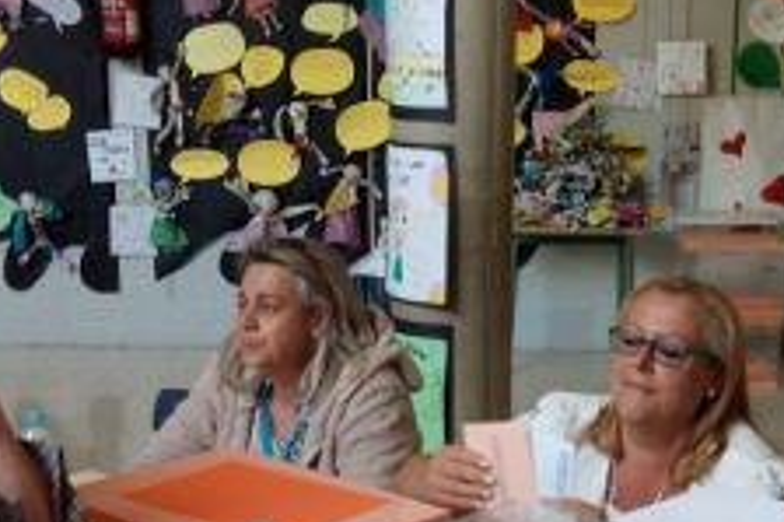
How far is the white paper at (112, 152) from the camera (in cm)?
587.9
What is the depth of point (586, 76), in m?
5.859
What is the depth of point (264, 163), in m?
5.879
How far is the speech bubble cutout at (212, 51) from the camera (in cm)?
573.0
